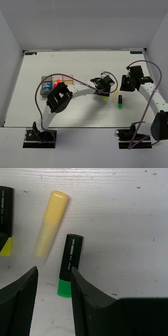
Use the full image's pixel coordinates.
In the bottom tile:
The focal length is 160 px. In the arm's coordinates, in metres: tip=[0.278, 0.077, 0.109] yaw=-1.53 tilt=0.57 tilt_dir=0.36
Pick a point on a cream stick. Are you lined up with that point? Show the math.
Cream stick: pixel (49, 228)
Going straight down, the gripper lands at: (68, 243)
Gap right in the picture ≈ -0.027 m
Gap up in the picture ≈ 0.022 m
Picture right, in the arm's axes = (cos(yaw), sin(yaw)) = (cos(-1.53), sin(-1.53)) = (0.041, -0.999)
Picture up, in the arm's axes = (-sin(yaw), cos(yaw)) = (0.999, 0.041)
Move = gap right × picture right + gap up × picture up = -0.027 × (0.041, -0.999) + 0.022 × (0.999, 0.041) = (0.021, 0.028) m
Goal = tip + move = (0.278, 0.077) + (0.021, 0.028) = (0.299, 0.105) m
Length of the move = √(0.021² + 0.028²) = 0.035 m
Lined up (within 0.02 m)? 0.035 ≥ 0.02, so no
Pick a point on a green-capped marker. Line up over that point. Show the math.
Green-capped marker: pixel (69, 263)
Going straight down, the gripper lands at: (68, 243)
Gap right in the picture ≈ 0.003 m
Gap up in the picture ≈ -0.031 m
Picture right, in the arm's axes = (cos(yaw), sin(yaw)) = (cos(-1.53), sin(-1.53)) = (0.041, -0.999)
Picture up, in the arm's axes = (-sin(yaw), cos(yaw)) = (0.999, 0.041)
Move = gap right × picture right + gap up × picture up = 0.003 × (0.041, -0.999) + (-0.031) × (0.999, 0.041) = (-0.031, -0.004) m
Goal = tip + move = (0.278, 0.077) + (-0.031, -0.004) = (0.247, 0.073) m
Length of the move = √((-0.031)² + (-0.004)²) = 0.031 m
Already lined up (within 0.02 m)? 0.031 ≥ 0.02, so no
